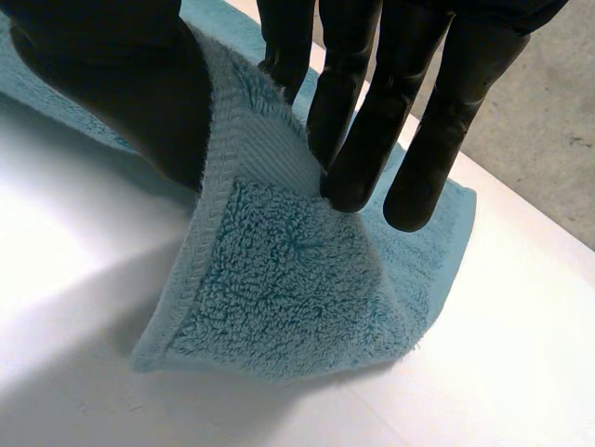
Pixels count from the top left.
<question>Tell me how far it is between the surface at (557, 219) and the surface at (566, 22). Answer in centimeters. Roughly is fine.</question>
<answer>28 cm</answer>
<question>Which of the surface at (577, 20) and the surface at (557, 219) is at the greater distance from the camera?</question>
<answer>the surface at (557, 219)</answer>
<question>Tell me the distance from the viewpoint to the surface at (527, 72). Answer in centimeters. Roughly is fine.</question>
<answer>53 cm</answer>
<question>what is distance between the surface at (577, 20) and the surface at (580, 205)
Answer in centimeters. Roughly is fine.</question>
<answer>26 cm</answer>
